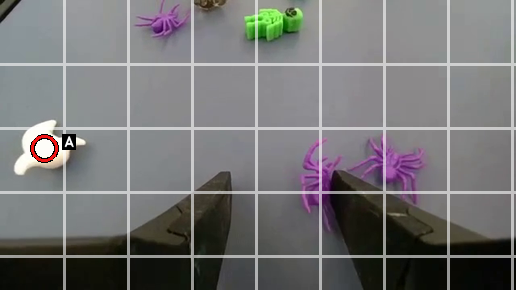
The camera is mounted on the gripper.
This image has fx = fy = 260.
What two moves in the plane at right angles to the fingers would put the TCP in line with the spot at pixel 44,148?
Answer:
Shift 10.4 centimeters left and 1.4 centimeters up.
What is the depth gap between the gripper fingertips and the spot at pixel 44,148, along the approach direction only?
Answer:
About 1.1 centimeters.
